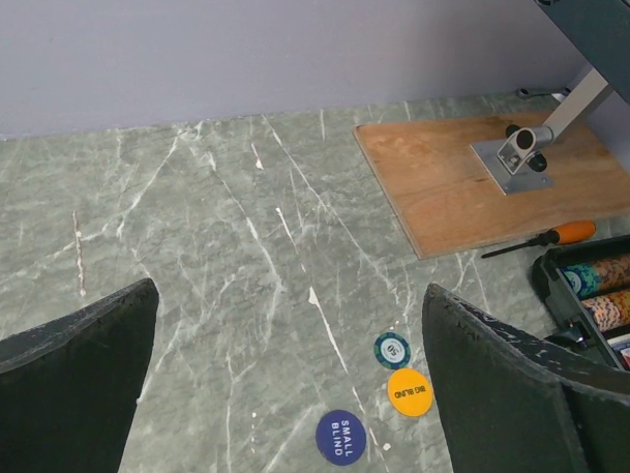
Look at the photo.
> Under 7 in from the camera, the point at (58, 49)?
no
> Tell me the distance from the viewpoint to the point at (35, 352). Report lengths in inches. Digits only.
3.3
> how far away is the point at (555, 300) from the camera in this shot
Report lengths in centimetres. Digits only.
53.2
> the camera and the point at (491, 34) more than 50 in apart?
no
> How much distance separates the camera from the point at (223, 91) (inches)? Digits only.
22.6
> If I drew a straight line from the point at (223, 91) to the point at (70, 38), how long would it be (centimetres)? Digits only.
18.2
